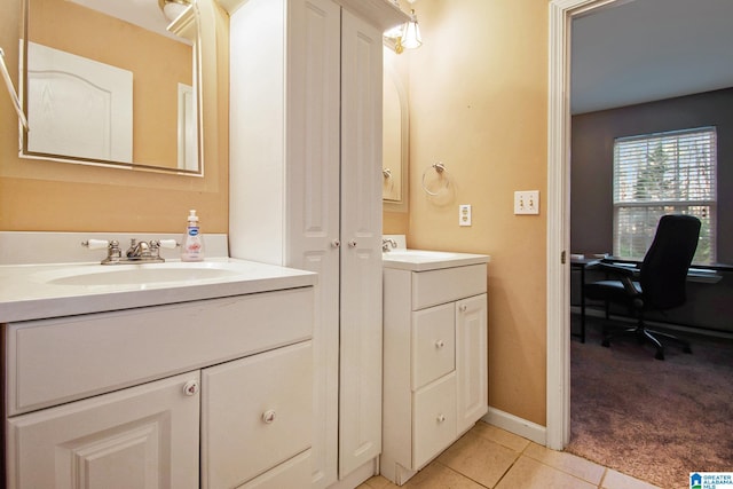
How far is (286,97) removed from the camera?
41.6 inches

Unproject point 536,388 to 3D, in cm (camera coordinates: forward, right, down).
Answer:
(160, 79, 67)

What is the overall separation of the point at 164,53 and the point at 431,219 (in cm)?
144

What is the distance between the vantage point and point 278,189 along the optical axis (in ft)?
3.53

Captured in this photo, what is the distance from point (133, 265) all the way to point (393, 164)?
1382mm

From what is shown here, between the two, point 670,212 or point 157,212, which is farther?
point 670,212

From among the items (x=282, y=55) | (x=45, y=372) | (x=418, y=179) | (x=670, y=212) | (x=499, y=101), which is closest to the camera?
(x=45, y=372)

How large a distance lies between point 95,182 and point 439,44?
179 centimetres

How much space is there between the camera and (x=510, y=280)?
1.69 metres

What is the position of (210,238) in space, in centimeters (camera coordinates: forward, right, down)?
(126, -57, -2)

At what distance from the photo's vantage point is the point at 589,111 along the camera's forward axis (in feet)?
12.9

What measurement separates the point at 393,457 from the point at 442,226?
116cm

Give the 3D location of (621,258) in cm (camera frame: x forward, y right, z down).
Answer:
(376, 279, 15)

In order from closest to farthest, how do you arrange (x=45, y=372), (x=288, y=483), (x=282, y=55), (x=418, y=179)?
(x=45, y=372) < (x=288, y=483) < (x=282, y=55) < (x=418, y=179)

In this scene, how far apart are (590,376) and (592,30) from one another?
7.87ft

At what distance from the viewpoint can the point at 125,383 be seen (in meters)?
0.62

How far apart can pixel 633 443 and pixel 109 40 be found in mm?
2609

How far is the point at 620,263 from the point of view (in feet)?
11.4

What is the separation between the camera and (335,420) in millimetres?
1181

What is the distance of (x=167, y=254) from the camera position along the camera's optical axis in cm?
115

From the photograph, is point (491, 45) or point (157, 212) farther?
point (491, 45)

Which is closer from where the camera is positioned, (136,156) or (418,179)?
(136,156)

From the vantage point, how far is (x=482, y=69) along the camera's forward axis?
5.79ft
